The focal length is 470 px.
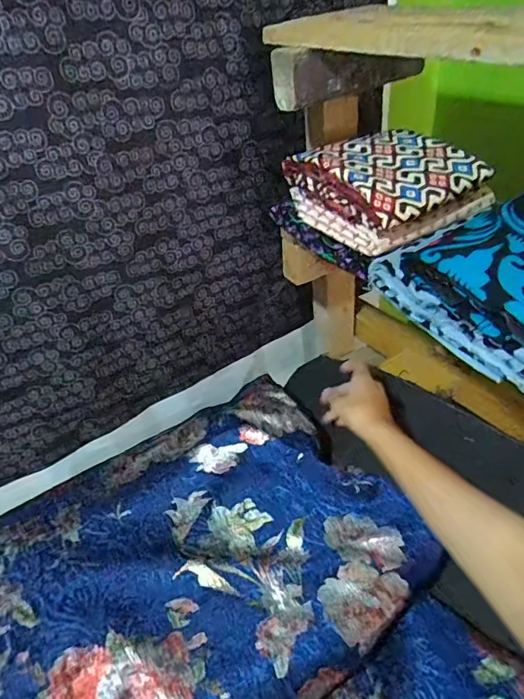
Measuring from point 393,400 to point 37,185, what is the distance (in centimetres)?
51.5

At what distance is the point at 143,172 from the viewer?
549 mm

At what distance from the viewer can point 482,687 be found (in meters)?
0.363

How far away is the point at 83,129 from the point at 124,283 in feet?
0.599

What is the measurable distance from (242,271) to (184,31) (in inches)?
12.02

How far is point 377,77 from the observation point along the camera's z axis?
20.76 inches

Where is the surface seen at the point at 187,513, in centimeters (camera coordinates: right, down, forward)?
(-7.4, 16.5, 47.5)

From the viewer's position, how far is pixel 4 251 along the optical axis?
0.495 m

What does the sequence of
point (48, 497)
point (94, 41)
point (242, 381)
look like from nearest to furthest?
point (94, 41) → point (48, 497) → point (242, 381)

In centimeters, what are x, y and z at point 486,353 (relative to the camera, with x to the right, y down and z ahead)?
(18.1, 0.3, 38.2)

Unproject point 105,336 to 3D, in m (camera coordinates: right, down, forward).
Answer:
(-0.205, -0.017, 0.619)

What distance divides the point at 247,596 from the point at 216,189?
473mm

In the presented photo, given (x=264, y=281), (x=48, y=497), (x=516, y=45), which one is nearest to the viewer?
(x=516, y=45)

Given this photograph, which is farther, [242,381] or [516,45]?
[242,381]

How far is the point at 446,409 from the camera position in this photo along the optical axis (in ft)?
2.039

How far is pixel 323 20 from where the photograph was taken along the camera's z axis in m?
0.491

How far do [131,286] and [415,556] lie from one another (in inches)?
17.62

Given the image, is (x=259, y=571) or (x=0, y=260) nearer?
(x=259, y=571)

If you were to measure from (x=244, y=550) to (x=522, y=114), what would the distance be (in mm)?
791

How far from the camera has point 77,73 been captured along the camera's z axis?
0.464 m

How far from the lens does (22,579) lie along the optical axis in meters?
0.426

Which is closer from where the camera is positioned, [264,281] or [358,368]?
[358,368]

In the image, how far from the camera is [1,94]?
433mm
